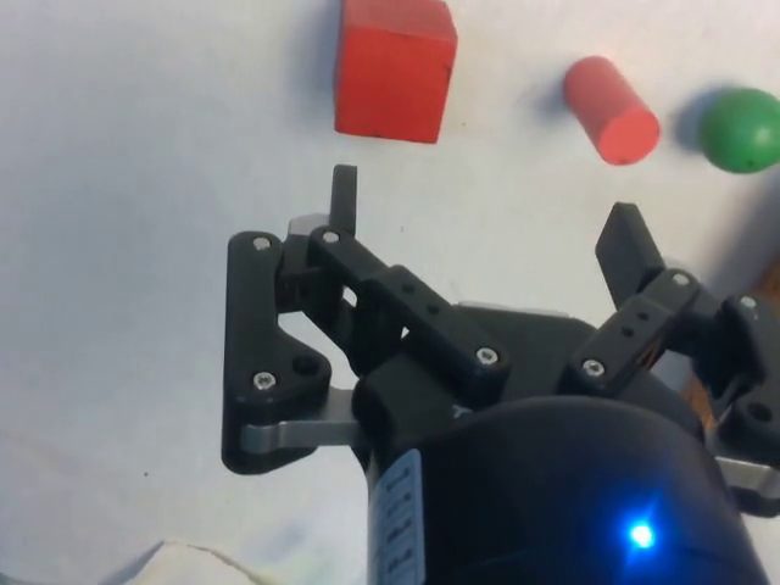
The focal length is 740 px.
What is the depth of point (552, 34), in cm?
37.0
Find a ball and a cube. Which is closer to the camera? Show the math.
Ball: pixel (742, 129), depth ≈ 37.0 cm
Cube: pixel (393, 67), depth ≈ 32.1 cm
Depths: 32.1 < 37.0
Closer: cube
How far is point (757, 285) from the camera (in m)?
0.481
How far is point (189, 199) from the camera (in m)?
0.415
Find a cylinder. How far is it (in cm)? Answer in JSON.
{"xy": [609, 109], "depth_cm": 34.2}
